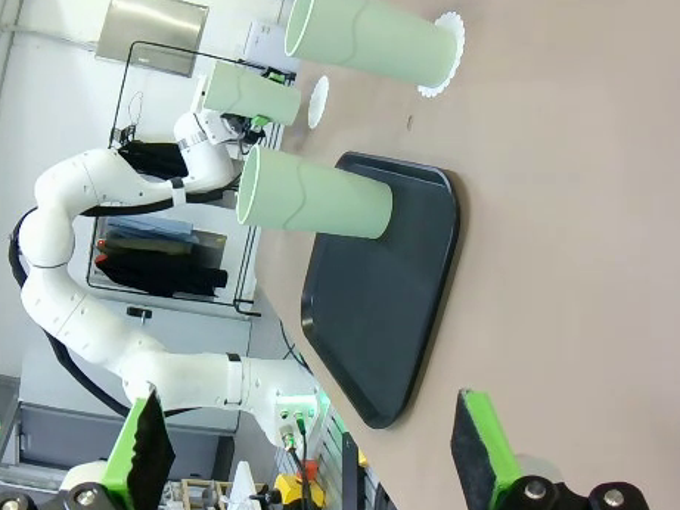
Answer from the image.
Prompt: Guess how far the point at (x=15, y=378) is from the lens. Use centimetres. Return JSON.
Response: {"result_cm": 390.6}

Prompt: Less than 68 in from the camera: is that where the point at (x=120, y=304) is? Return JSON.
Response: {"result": false}

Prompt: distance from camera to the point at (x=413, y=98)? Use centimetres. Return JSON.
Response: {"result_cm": 58.3}

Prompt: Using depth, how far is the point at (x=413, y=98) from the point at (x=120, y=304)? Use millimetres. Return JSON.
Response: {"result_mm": 4054}

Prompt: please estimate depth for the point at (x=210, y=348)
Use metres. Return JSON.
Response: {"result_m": 4.405}

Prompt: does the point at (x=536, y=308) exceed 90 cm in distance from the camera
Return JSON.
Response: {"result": false}

